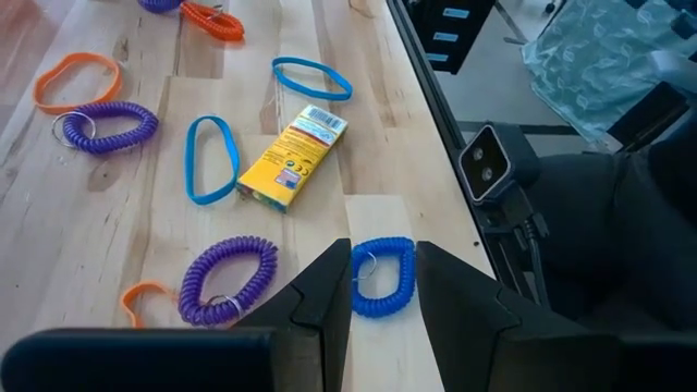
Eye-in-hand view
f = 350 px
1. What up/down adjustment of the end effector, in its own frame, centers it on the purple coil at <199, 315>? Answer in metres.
Down 0.058 metres.
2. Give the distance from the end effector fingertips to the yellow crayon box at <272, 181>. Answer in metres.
~0.137 metres.
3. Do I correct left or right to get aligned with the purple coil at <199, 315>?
Left.
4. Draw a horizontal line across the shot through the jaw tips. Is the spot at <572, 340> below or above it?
Below.
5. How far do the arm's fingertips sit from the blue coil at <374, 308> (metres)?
~0.100 metres.
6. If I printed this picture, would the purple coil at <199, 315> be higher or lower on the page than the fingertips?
Lower.
